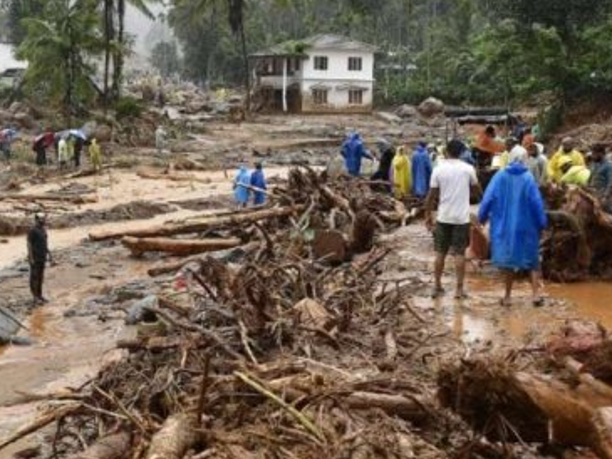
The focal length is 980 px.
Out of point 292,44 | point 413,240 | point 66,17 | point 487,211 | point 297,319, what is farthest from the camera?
point 292,44

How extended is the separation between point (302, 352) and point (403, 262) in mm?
6031

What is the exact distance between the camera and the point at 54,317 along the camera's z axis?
45.0 ft

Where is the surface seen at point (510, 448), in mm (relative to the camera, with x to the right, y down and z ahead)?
(953, 1018, 4599)

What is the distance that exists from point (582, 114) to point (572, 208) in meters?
22.4

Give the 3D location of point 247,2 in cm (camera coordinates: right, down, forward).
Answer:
(-322, -1248, 5369)

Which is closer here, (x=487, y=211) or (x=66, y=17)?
(x=487, y=211)

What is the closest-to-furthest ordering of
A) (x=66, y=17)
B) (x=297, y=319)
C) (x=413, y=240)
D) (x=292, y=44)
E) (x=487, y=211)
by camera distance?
(x=297, y=319) < (x=487, y=211) < (x=413, y=240) < (x=66, y=17) < (x=292, y=44)

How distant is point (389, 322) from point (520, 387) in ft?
10.4

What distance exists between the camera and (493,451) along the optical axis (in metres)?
4.66

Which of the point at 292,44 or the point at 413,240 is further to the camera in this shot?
the point at 292,44

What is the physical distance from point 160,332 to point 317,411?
10.6ft

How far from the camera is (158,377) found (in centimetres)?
580

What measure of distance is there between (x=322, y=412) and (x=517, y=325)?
467cm

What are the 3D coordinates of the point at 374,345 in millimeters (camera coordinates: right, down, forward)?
(491, 830, 7028)

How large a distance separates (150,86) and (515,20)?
31.9 m

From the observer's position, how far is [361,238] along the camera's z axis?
13422 mm

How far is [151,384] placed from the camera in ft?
18.9

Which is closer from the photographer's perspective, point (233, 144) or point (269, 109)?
point (233, 144)

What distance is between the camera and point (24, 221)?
2271cm

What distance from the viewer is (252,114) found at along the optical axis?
58176 millimetres

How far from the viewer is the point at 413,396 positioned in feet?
16.1

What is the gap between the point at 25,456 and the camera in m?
7.33
